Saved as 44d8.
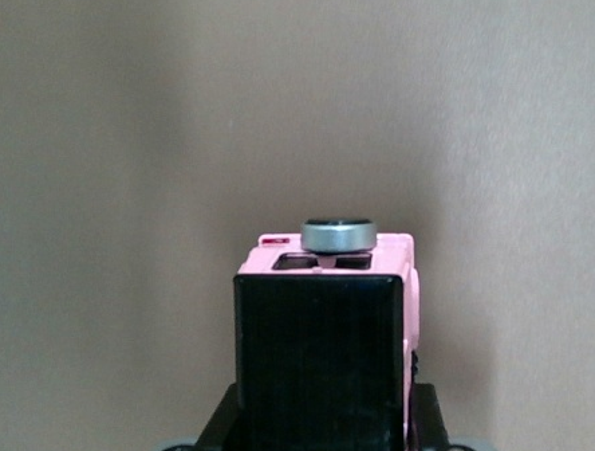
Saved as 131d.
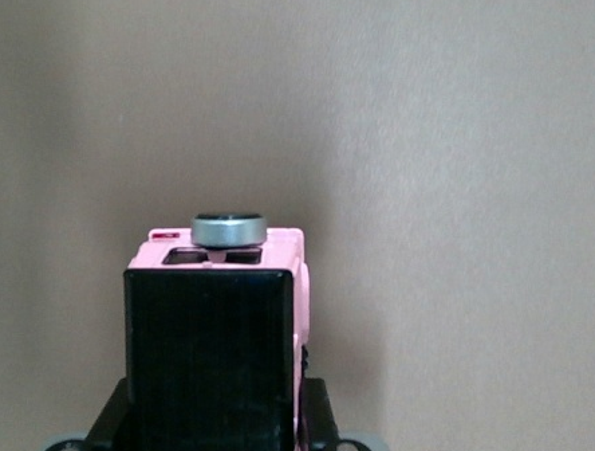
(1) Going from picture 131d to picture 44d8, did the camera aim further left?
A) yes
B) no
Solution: A)
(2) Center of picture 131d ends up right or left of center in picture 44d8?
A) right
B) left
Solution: A)
